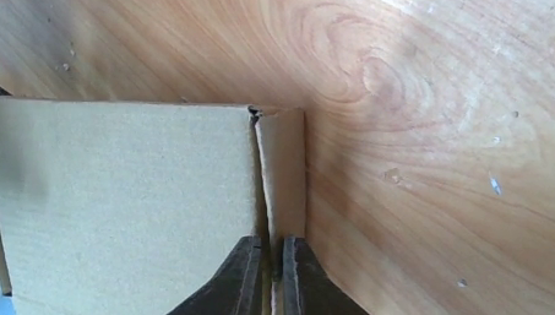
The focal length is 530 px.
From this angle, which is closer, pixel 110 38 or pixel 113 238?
pixel 113 238

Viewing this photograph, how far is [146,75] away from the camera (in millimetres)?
211

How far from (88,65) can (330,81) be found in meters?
0.135

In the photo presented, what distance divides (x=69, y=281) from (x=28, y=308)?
0.033 metres

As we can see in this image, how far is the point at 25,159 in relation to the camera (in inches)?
7.40

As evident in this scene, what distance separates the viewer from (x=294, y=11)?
154 millimetres

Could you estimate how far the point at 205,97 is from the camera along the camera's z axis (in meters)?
0.189

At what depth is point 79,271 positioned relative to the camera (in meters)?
0.186

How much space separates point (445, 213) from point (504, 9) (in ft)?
0.166

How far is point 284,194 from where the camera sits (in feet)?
0.493

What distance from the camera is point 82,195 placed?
0.582 feet

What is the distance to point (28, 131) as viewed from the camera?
0.184 m

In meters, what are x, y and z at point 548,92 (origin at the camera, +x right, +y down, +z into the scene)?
(0.057, -0.014, 0.112)

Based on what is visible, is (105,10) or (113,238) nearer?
(113,238)

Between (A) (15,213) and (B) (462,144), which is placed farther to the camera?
(A) (15,213)

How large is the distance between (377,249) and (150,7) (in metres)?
0.123

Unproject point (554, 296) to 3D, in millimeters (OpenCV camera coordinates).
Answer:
(64, 32, 120)

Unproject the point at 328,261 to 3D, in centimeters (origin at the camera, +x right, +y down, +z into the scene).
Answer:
(1.6, 3.3, 16.6)

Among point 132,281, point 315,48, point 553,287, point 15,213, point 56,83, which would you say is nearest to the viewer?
point 553,287

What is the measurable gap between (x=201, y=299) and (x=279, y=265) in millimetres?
53

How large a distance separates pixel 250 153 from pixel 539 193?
0.232 feet

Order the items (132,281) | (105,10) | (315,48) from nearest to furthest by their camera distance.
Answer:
(315,48) → (132,281) → (105,10)

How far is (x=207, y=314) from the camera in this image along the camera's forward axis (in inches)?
3.44
